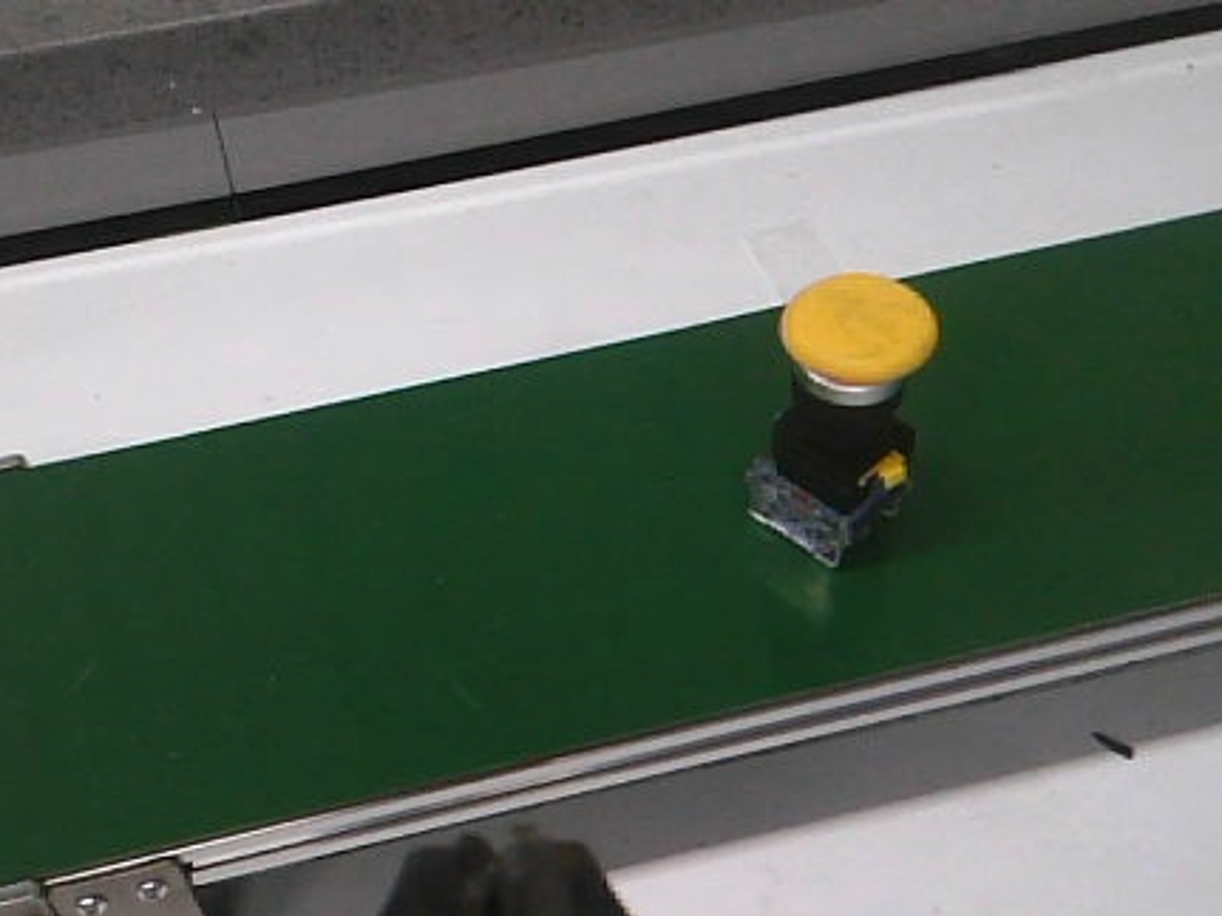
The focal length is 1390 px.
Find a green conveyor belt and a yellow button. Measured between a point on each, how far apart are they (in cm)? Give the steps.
Green conveyor belt: at (55, 667), depth ≈ 39.1 cm
Yellow button: at (854, 327), depth ≈ 35.0 cm
Gap across the image ≈ 23.1 cm
Depth gap = 39.1 - 35.0 = 4.1 cm
Total distance = √(gap across the image² + depth gap²) = √(23.1² + 4.1²) = 23.5 cm
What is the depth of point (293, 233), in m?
0.62
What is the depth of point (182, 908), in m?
0.37
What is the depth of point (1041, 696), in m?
0.45
